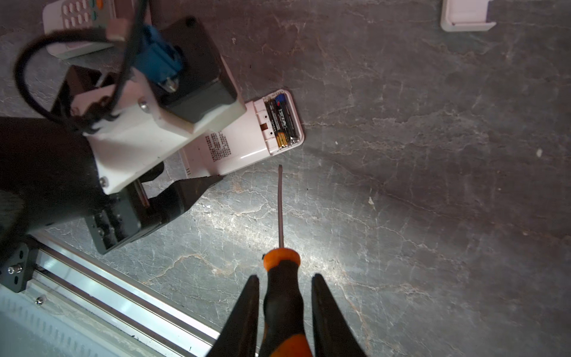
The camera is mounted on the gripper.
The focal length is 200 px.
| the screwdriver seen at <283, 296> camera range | 8cm |
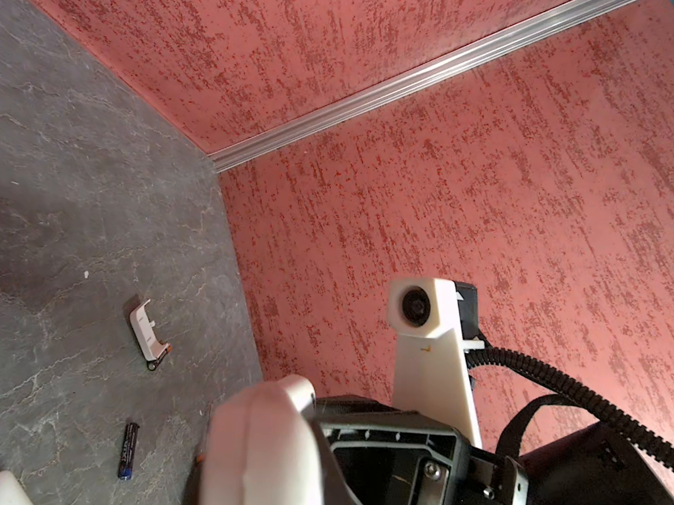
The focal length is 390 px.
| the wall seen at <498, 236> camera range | 82cm |
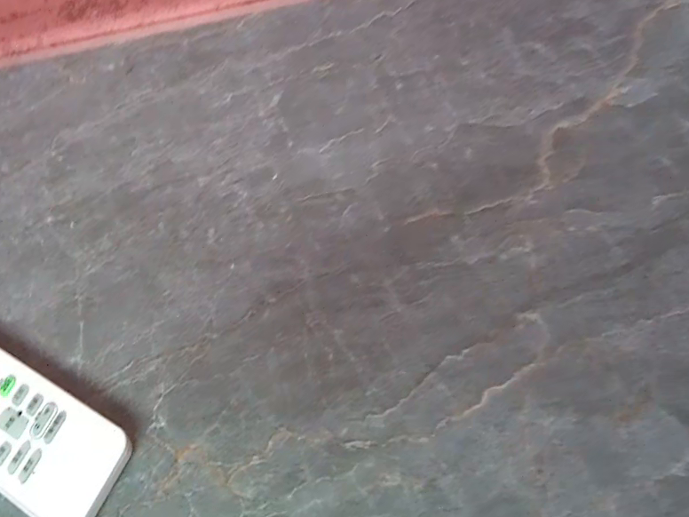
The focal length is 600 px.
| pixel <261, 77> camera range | 41cm |
